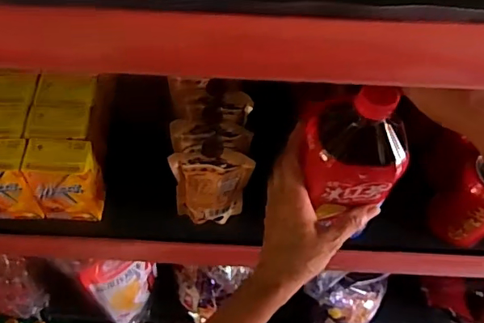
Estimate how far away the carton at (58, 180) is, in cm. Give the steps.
Edges: (24, 178), (103, 178)
Physical size: about 8.6 cm
Size in the image = 103 - 24 = 79 px
Focal length: about 490 px
Depth = focal length * physical size / size in the image = 490 * 8.6 / 79 = 53.3 cm
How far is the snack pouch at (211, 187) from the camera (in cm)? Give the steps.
Edges: (169, 162), (255, 163)
Physical size: about 9.1 cm
Size in the image = sqrt((255 - 169)^2 + (163 - 162)^2) = 86 px
Depth = focal length * physical size / size in the image = 490 * 9.1 / 86 = 51.8 cm
